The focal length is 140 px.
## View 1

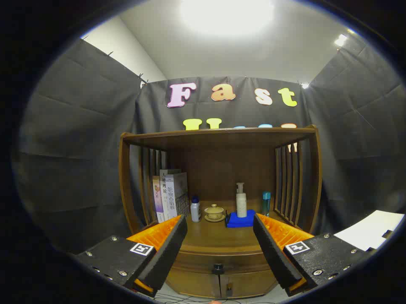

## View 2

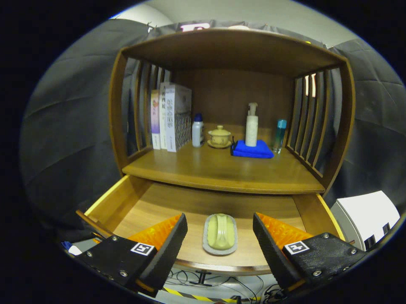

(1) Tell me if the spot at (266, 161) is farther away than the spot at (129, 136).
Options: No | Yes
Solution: No
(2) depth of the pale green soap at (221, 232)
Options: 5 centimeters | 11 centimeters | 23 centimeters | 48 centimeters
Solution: 23 centimeters
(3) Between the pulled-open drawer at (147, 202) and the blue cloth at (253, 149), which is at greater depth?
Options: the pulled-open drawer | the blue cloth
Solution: the blue cloth
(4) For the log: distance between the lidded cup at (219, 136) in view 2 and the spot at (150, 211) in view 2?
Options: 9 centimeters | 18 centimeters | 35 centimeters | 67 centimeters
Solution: 35 centimeters
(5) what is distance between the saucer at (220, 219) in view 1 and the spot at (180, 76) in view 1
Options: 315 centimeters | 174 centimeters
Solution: 315 centimeters
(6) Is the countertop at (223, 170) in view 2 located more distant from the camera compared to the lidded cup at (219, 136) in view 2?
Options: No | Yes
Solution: No
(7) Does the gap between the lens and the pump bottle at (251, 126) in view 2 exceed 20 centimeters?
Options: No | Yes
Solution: Yes
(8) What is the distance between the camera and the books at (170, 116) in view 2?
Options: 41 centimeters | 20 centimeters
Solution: 41 centimeters
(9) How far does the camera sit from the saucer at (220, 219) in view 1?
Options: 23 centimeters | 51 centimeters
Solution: 51 centimeters
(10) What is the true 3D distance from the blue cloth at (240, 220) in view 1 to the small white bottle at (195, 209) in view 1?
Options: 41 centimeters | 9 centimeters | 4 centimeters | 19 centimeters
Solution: 19 centimeters
